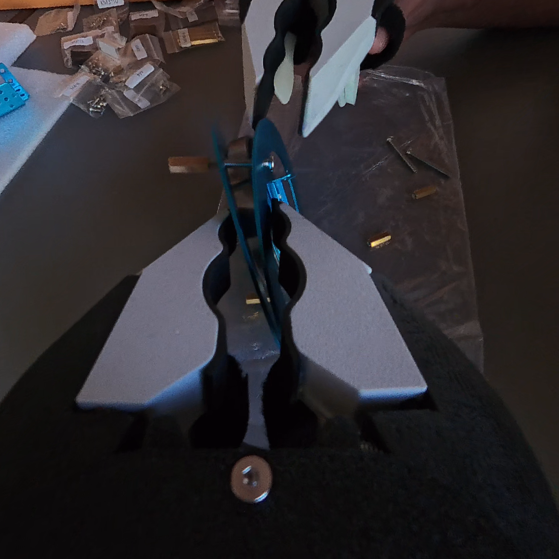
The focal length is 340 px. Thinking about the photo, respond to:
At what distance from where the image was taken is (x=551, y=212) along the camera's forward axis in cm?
24.9

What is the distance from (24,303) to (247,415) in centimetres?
16.3

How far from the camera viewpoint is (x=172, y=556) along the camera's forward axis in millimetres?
46

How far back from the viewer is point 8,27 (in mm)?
311

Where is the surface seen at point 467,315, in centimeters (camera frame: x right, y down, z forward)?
(11.2, 2.0, 22.0)

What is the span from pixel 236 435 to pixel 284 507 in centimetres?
15.4

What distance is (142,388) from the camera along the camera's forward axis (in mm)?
67

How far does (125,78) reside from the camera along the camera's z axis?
0.954 ft

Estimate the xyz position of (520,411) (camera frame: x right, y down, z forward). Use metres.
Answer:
(0.127, 0.067, 0.201)

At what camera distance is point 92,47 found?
0.319 meters

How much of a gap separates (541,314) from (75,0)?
1.780ft

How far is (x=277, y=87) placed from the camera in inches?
7.90

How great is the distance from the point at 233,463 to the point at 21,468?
0.034 m

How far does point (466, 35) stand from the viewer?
12.91 inches
